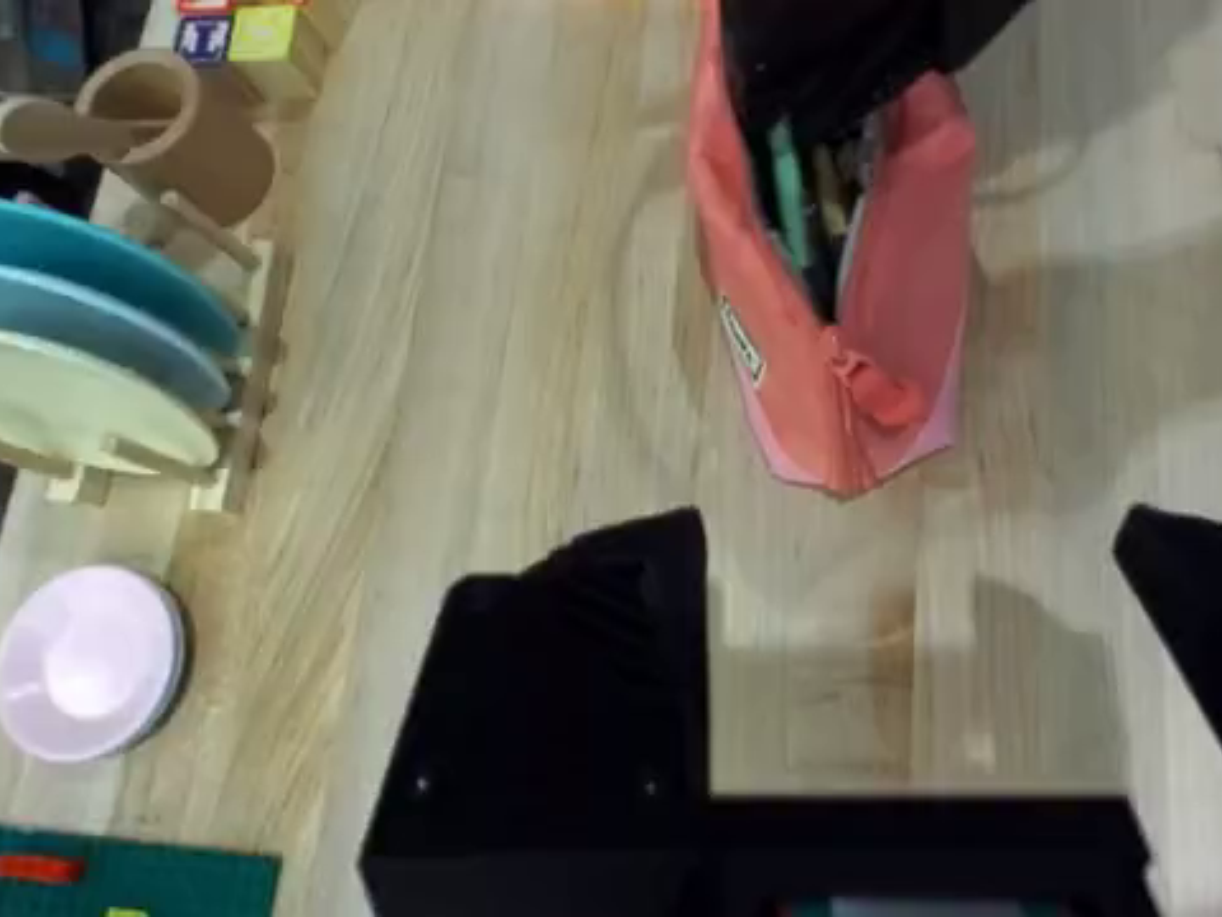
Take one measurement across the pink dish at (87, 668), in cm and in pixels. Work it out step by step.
True size ≈ 7.9 cm
Edges: (90, 566), (90, 760)
Size in pixels = 760 - 566 = 194 px
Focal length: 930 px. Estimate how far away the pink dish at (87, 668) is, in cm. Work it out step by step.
Distance = focal length · true size / size in pixels = 930 · 7.9 / 194 = 37.9 cm
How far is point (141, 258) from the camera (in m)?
0.338
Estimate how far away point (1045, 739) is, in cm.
34.5
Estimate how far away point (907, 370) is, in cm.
32.2
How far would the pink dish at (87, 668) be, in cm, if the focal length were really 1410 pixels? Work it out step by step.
Distance = focal length · true size / size in pixels = 1410 · 7.9 / 194 = 57.4 cm
